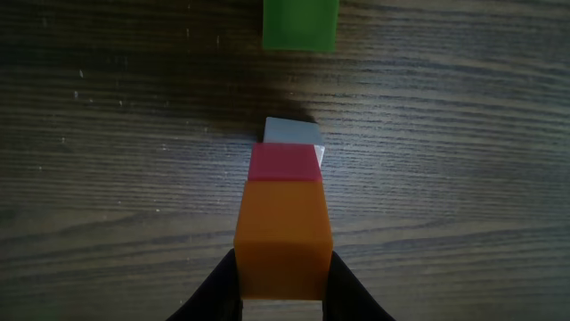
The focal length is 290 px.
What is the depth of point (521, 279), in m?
0.20
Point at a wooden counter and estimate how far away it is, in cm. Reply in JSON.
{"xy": [463, 178], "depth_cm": 16.1}
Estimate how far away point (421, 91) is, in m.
0.14
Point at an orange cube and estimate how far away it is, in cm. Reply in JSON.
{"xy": [284, 236], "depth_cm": 7.7}
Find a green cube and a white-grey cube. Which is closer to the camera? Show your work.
Green cube: at (299, 25), depth ≈ 9.8 cm
White-grey cube: at (292, 132), depth ≈ 13.4 cm
Compare the depths: 9.8 < 13.4
Closer: green cube
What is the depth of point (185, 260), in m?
0.19
